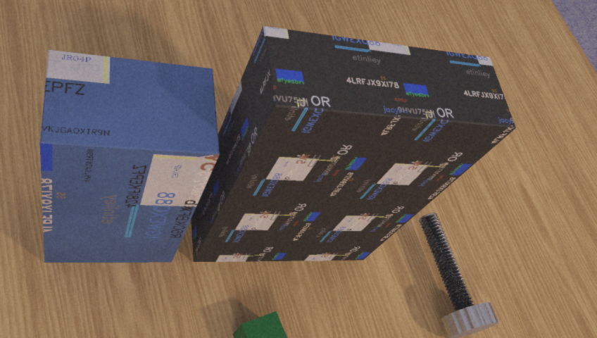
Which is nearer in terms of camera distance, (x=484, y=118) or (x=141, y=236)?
(x=484, y=118)

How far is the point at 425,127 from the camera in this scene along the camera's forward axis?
362 millimetres

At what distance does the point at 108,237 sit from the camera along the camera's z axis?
43.9 cm

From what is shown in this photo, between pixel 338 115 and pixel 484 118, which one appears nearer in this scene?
pixel 338 115

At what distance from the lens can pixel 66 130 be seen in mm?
328

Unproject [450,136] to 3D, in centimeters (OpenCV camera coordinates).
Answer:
(9.7, -2.0, 37.6)

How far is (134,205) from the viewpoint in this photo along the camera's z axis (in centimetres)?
40.0

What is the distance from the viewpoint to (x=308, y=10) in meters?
0.715

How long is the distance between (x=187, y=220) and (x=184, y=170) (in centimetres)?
7.6

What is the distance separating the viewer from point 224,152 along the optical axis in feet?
1.377

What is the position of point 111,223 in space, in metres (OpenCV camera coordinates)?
(-0.133, 0.039, 0.419)

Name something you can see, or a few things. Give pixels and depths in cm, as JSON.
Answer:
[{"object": "box", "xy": [122, 156], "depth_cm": 34.3}]

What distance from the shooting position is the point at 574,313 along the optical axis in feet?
2.038

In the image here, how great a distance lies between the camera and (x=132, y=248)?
0.462m

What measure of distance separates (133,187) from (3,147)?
19.3cm

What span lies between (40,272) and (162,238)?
101 mm

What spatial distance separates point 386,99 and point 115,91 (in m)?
0.161

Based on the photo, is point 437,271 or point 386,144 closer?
point 386,144
